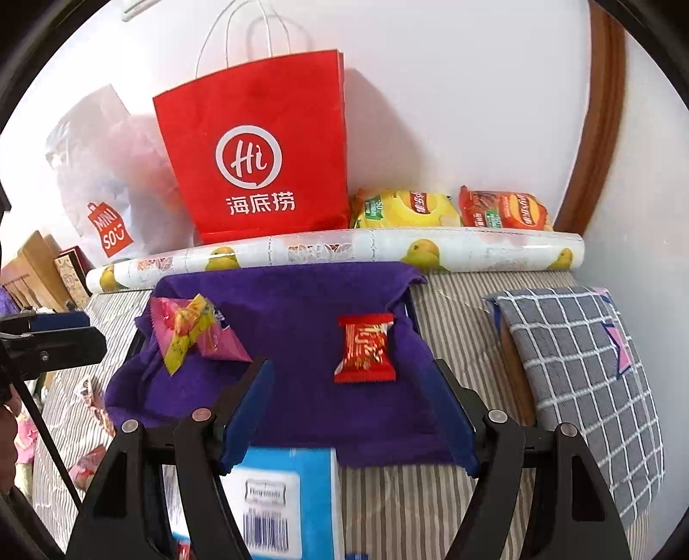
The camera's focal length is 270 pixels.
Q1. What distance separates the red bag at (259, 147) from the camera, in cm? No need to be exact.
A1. 26

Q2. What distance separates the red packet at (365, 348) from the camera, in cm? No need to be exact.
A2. 24

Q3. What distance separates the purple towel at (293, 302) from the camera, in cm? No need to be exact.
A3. 31

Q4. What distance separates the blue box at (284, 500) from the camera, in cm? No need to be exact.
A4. 12

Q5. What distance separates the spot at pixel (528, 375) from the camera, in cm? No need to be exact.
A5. 20

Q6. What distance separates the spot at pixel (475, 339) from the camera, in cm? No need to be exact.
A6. 27

